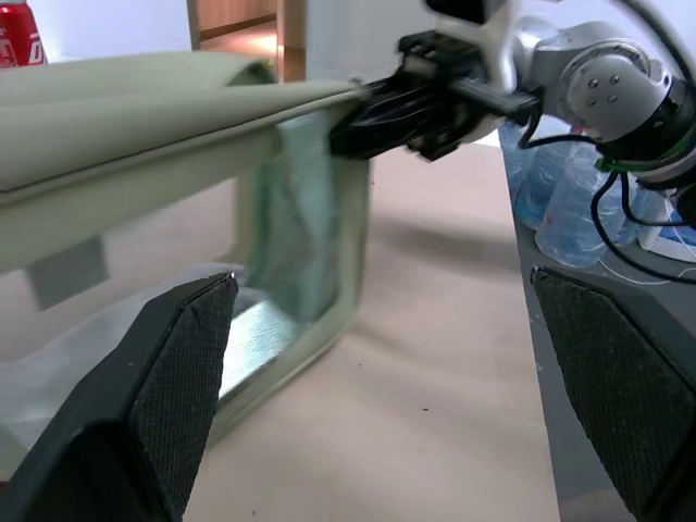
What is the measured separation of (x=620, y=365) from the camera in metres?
0.071

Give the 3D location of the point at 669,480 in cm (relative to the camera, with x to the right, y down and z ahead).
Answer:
(4.6, 3.2, 6.0)

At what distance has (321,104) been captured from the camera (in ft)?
0.605

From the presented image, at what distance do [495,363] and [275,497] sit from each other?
151 mm

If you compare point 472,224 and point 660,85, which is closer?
point 660,85

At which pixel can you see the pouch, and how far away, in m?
[163,120], 0.127 m

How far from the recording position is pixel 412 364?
0.258 meters

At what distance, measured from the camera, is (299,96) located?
0.561 feet

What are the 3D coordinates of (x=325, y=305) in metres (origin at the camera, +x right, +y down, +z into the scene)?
(-0.013, 0.026, 0.256)

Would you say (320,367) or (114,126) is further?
(320,367)

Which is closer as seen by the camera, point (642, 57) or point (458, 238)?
point (642, 57)

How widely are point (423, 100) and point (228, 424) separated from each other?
201 millimetres

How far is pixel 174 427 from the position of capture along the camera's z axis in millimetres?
67

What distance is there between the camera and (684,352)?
0.062 metres

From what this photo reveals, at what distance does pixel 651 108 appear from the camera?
0.856 feet

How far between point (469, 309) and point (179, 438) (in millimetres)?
263

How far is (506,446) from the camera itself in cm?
21.8

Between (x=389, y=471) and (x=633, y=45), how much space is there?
282 mm
